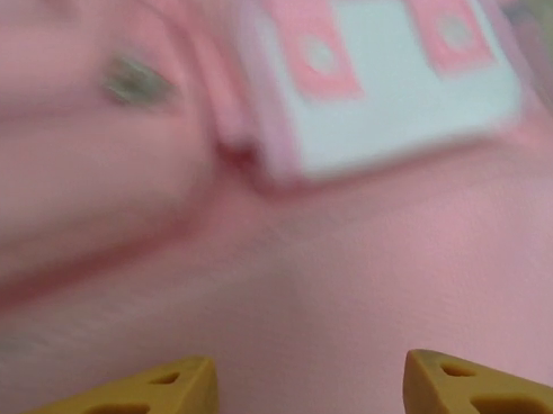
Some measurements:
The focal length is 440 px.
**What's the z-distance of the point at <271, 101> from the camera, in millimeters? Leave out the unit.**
125

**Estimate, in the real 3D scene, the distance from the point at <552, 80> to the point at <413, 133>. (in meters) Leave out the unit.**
0.268

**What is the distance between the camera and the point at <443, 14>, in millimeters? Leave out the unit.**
159

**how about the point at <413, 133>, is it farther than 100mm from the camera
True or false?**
true

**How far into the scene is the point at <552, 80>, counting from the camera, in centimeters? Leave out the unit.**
33.4

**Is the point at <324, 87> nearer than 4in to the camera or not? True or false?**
false

